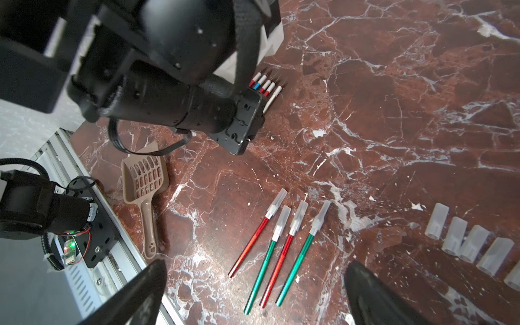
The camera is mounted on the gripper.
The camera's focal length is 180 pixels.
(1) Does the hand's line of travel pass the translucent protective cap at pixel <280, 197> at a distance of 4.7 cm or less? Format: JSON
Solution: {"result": false}
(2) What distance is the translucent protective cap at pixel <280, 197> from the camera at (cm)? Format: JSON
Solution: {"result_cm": 28}
